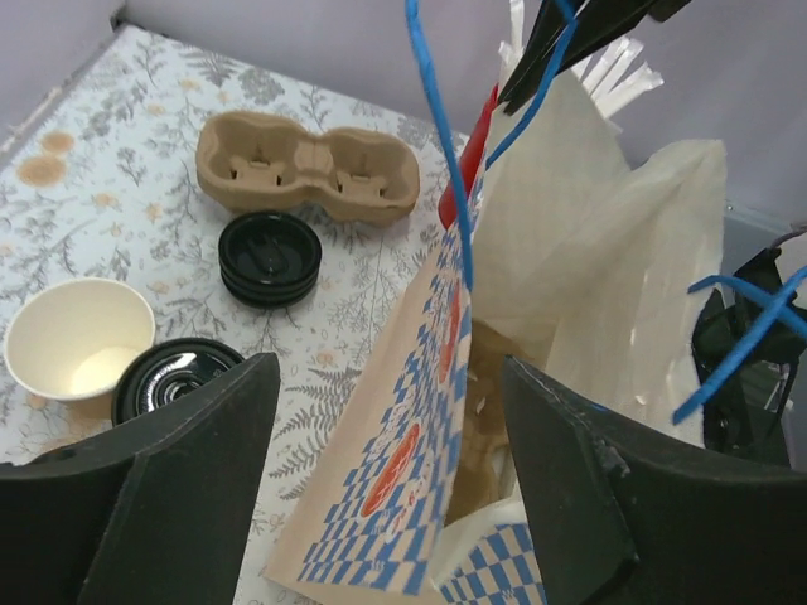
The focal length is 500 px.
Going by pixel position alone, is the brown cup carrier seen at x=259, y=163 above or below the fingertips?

Above.

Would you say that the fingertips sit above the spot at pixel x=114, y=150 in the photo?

No.

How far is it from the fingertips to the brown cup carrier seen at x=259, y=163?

16.7 inches.

